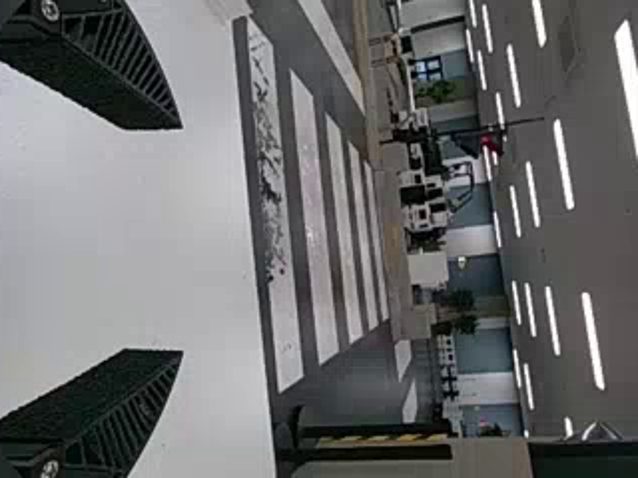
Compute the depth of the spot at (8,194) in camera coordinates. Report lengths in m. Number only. 0.28
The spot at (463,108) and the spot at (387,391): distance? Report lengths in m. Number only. 8.77
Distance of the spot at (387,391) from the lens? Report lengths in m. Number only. 5.45
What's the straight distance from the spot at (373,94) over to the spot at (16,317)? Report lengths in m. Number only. 6.87
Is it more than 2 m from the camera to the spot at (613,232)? yes
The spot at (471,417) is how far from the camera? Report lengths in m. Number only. 12.13
